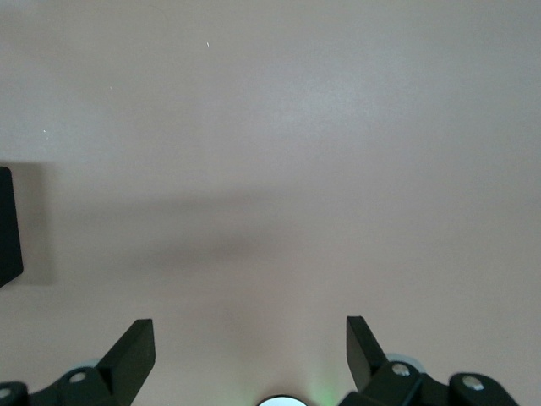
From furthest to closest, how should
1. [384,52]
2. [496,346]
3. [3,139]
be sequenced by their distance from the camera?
[496,346]
[3,139]
[384,52]

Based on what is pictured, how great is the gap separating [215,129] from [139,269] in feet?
1.08

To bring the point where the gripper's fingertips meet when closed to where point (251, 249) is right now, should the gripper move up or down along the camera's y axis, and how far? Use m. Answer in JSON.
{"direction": "down", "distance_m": 0.032}

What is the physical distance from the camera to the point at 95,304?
27.45 inches

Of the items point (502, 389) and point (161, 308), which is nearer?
point (502, 389)

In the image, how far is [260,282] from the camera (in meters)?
0.68

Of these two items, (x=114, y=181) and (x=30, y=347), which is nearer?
(x=114, y=181)

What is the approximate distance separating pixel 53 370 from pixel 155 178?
508mm

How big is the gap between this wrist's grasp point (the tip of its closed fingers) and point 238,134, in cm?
49.7

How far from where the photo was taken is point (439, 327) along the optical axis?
685 mm

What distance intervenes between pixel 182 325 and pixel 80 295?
22.6cm

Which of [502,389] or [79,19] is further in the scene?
[79,19]

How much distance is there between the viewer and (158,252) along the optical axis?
0.67m

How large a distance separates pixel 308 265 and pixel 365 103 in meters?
0.33

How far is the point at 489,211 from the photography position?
24.97 inches

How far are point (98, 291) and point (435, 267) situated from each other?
0.70 meters

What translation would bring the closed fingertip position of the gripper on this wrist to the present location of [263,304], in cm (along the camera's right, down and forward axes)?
(-0.9, 14.9, 52.2)

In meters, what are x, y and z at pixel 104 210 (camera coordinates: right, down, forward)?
(-0.339, 0.012, 0.656)

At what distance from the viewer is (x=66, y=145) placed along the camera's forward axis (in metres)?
0.63

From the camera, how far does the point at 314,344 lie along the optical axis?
701 millimetres

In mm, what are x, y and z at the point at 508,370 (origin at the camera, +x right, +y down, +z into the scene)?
(508, 357, 699)

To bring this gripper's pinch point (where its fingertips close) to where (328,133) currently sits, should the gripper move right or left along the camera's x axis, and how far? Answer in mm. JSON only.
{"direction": "right", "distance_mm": 115}

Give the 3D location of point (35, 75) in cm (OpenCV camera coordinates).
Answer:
(-44.3, -24.1, 60.7)

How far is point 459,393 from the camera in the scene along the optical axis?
0.300 ft

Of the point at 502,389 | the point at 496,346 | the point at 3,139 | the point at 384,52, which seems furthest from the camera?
the point at 496,346

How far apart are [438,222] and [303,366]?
419 mm

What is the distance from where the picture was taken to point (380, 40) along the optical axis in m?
0.58
